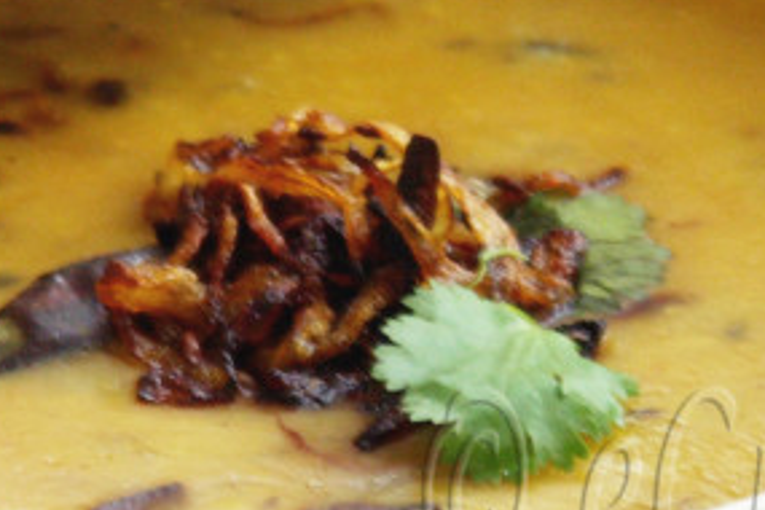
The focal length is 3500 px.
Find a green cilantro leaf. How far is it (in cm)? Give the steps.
Location: (495, 385)
Endpoints: (382, 331), (605, 436)
Apparent span = √((605 - 382)² + (436 - 331)²) = 246 px
True span ≈ 2.1 cm
Distance from the camera = focal length × true span / apparent span = 3500 × 2.1 / 246 = 29.9 cm
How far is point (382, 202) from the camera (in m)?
0.32
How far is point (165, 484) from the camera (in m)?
0.30
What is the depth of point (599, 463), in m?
0.30
